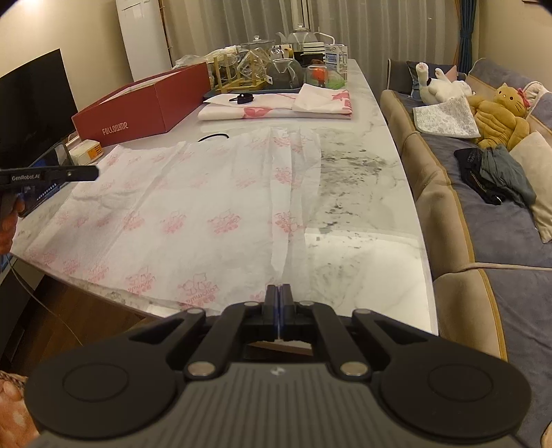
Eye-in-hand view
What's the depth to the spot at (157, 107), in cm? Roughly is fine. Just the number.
40
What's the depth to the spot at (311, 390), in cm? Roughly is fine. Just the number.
5
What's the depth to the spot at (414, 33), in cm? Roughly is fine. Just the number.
140
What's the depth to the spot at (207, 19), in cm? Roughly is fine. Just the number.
168
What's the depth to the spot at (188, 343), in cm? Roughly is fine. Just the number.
7
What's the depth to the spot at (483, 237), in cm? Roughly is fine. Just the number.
57
